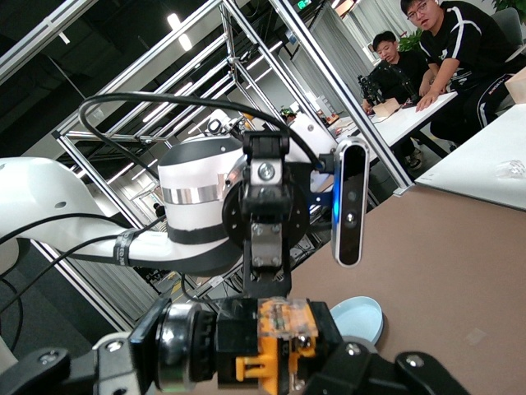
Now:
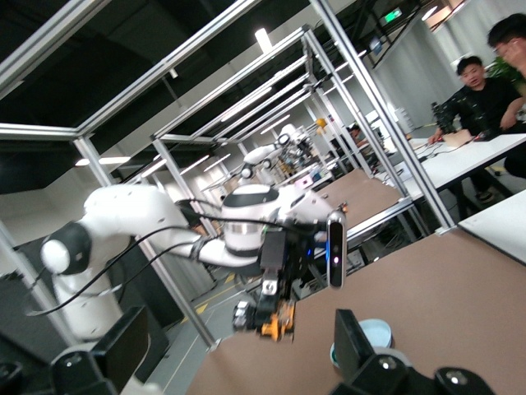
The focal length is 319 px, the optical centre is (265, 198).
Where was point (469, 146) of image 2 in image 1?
[400, 112]
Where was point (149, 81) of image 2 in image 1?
[33, 46]
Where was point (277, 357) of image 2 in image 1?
hidden
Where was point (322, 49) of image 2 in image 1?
[244, 18]
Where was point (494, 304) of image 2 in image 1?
[487, 252]
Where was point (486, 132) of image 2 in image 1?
[413, 98]
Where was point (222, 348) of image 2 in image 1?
hidden
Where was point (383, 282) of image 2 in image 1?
hidden
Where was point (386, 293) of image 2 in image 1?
[359, 266]
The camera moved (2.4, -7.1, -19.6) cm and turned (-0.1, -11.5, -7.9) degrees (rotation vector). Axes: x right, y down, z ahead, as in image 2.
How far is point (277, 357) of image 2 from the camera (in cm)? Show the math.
In image 1: hidden, so can't triangulate
Depth: about 109.4 cm
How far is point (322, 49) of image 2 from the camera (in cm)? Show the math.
In image 1: (244, 18)
Lens distortion: small
Without the rotation = (244, 18) rotated by (0.1, 11.5, 7.9) degrees = (334, 18)
Parallax in y = 18 - 49 = -31 px
Pixels from centre = 18 - 198 = -180 px
Depth = (focal length * move down - pixels from centre * move ahead) / parallax = (319 * (-7.1) - (-180) * (-19.6)) / (-31) = (-2264.9 - 3528) / (-31) = -5792.9 / (-31) = 186.9 cm
